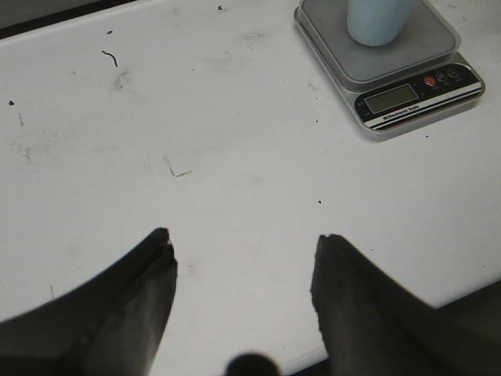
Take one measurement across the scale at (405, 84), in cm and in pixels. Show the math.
Actual size ≈ 14.9 cm
Edge pixels: (335, 85), (443, 18)
Apparent size = sqrt((443 - 335)^2 + (85 - 18)^2) = 127 px
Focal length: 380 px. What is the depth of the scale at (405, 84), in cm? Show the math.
Depth = focal length * actual size / apparent size = 380 * 14.9 / 127 = 44.6 cm
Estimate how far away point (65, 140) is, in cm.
42.5
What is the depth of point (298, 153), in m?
0.407
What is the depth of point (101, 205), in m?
0.387
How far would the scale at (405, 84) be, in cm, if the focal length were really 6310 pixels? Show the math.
Depth = focal length * actual size / apparent size = 6310 * 14.9 / 127 = 740.3 cm
